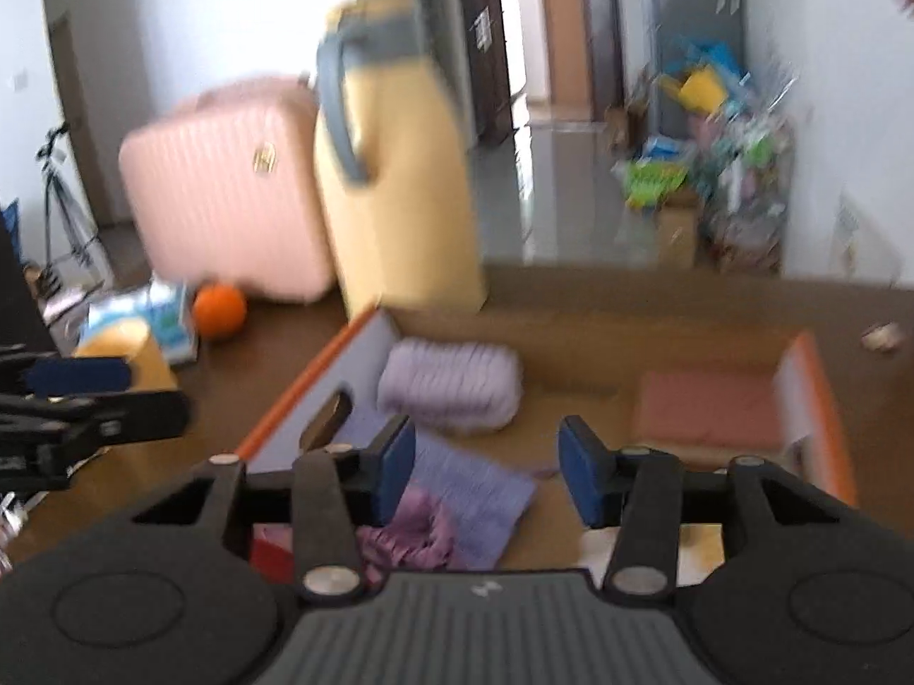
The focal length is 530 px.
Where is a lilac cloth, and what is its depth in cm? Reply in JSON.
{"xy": [453, 387], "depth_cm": 36.5}
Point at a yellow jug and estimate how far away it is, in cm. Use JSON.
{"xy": [390, 164], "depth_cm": 40.9}
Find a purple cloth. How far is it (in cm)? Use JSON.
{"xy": [418, 540], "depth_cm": 25.0}
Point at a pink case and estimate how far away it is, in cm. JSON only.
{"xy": [218, 180], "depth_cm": 50.5}
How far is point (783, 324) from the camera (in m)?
0.447
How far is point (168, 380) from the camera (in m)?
0.426
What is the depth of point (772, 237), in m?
1.850
